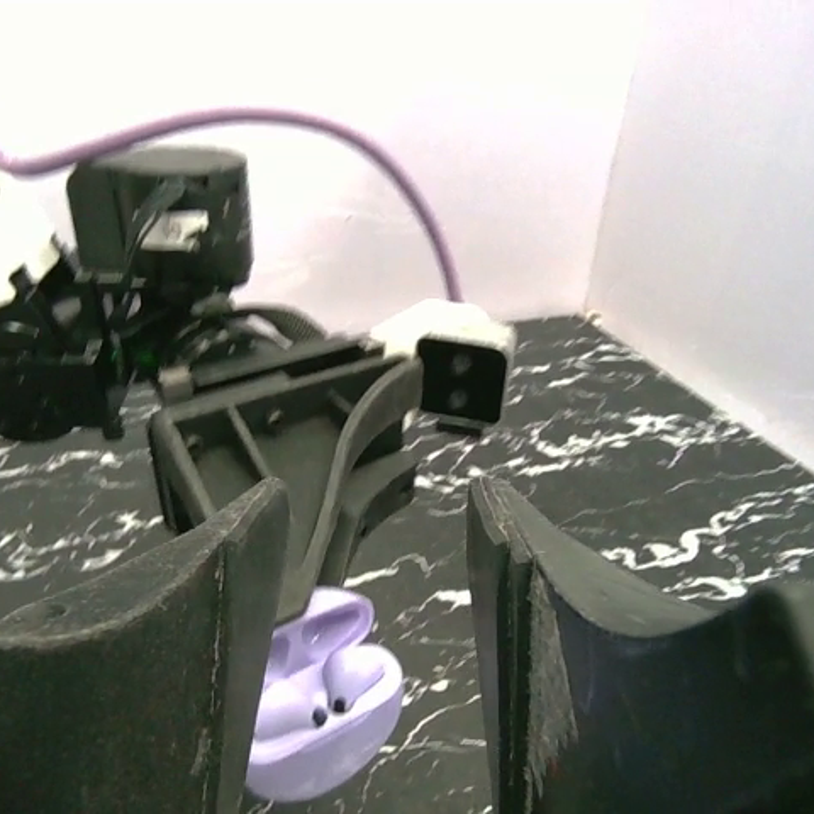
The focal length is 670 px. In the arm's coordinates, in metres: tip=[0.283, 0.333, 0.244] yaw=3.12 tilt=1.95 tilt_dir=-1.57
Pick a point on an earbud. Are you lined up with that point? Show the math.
Earbud: pixel (350, 670)
Where the gripper would land, going straight down: (363, 685)
Offset right in the image ≈ -0.004 m
Offset up in the image ≈ 0.002 m
Image right, in the arm's axes = (cos(yaw), sin(yaw)) = (cos(3.12), sin(3.12)) = (-1.000, 0.022)
Image up, in the arm's axes = (-sin(yaw), cos(yaw)) = (-0.022, -1.000)
Move = offset right × image right + offset up × image up = -0.004 × (-1.000, 0.022) + 0.002 × (-0.022, -1.000) = (0.004, -0.002) m
New position = tip + move = (0.283, 0.333) + (0.004, -0.002) = (0.287, 0.331) m
Length of the move = √(0.004² + (-0.002)²) = 0.004 m
Lined up (within 0.02 m)? 0.004 < 0.02, so yes
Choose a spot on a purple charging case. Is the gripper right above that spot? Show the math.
Purple charging case: pixel (304, 763)
Where the gripper would land, going straight down: (363, 685)
Offset right in the image ≈ -0.015 m
Offset up in the image ≈ -0.014 m
Image right, in the arm's axes = (cos(yaw), sin(yaw)) = (cos(3.12), sin(3.12)) = (-1.000, 0.022)
Image up, in the arm's axes = (-sin(yaw), cos(yaw)) = (-0.022, -1.000)
Move = offset right × image right + offset up × image up = -0.015 × (-1.000, 0.022) + (-0.014) × (-0.022, -1.000) = (0.015, 0.014) m
New position = tip + move = (0.283, 0.333) + (0.015, 0.014) = (0.298, 0.347) m
Length of the move = √(0.015² + 0.014²) = 0.021 m
Lined up (within 0.02 m)? 0.021 ≥ 0.02, so no
